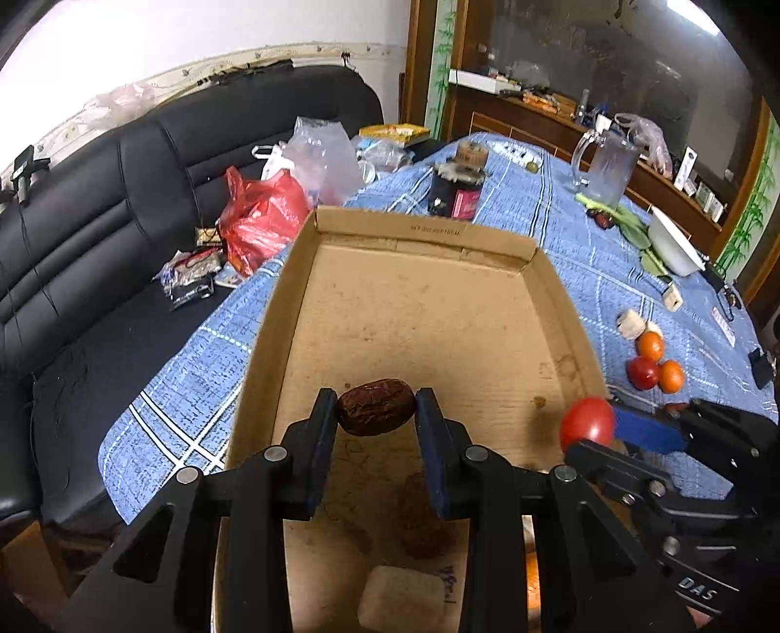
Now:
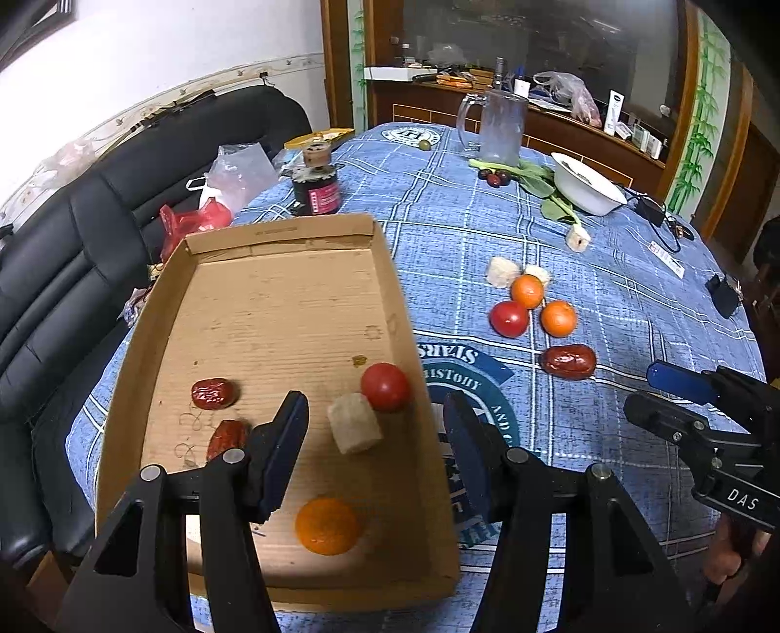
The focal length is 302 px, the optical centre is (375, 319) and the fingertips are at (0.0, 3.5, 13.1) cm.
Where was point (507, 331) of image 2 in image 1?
[642, 384]
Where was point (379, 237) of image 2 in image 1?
[544, 266]
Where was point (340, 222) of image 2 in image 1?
[505, 239]
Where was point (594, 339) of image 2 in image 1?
[685, 397]
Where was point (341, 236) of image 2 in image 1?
[500, 255]
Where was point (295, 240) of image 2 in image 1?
[452, 246]
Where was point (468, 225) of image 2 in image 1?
[595, 267]
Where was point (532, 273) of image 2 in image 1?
[655, 331]
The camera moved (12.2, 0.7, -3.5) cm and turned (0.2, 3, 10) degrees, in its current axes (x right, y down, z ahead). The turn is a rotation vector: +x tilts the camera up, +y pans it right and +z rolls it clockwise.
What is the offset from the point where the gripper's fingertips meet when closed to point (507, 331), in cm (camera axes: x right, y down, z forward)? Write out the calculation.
Match in image 1: (642, 384)
Lens distortion: too large to triangulate
Depth by eye: about 22.4 cm
Right of the camera: about 10.5 cm
Down from the camera: about 1.0 cm
Offset = (right, down, depth) - fingertips = (10.5, 1.0, 22.4) - (0.0, 3.5, 13.1) = (10.5, -2.5, 9.3) cm
Would the fingertips close on that exact spot? no
